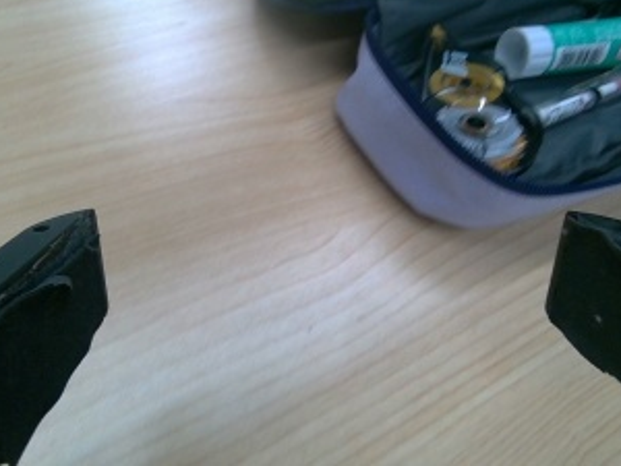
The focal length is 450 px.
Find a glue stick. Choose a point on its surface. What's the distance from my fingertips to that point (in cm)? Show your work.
Where the fingertips would meet: pixel (319, 225), depth: about 11.2 cm
Glue stick: pixel (597, 44), depth: about 22.7 cm
Forward = object depth - fingertip depth = 22.7 - 11.2 = 11.5 cm
Right of the fingertips: about 15.2 cm
Down from the fingertips: about -9.0 cm
Total distance = sqrt(forward^2 + right^2 + down^2) = sqrt(11.5^2 + 15.2^2 + (-9.0)^2) = 21.1 cm
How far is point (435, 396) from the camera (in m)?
0.154
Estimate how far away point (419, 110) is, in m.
0.167
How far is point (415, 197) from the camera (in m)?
0.181
